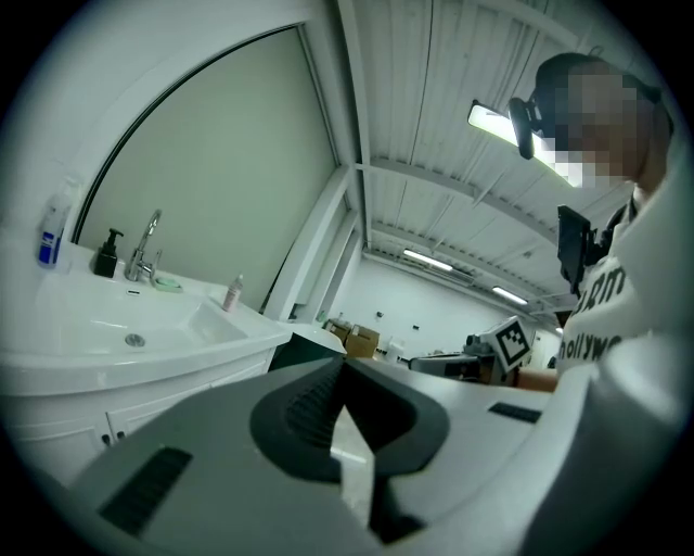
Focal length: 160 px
1. Based on this photo, what's the distance between the point at column 465, row 256 and the point at column 407, row 218?
a. 1.51m b. 0.33m c. 0.70m
a
2. Report the depth value at the point at column 306, row 277.
a. 2.15m b. 4.67m c. 3.17m
a
3. Does the point at column 378, row 240 sit beyond the 6m mark from the camera?
a. Yes b. No
b
